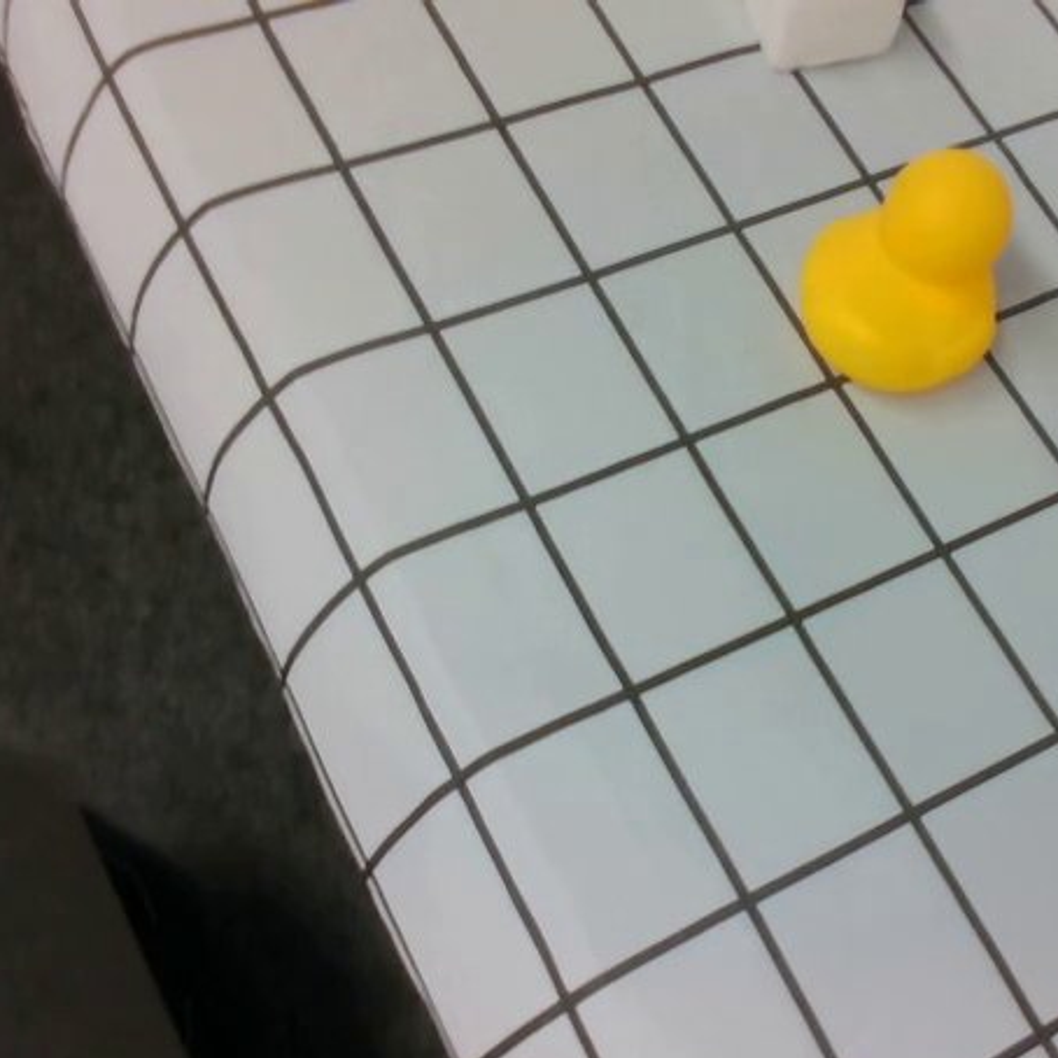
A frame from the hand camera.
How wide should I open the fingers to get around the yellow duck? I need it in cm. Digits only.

5.3

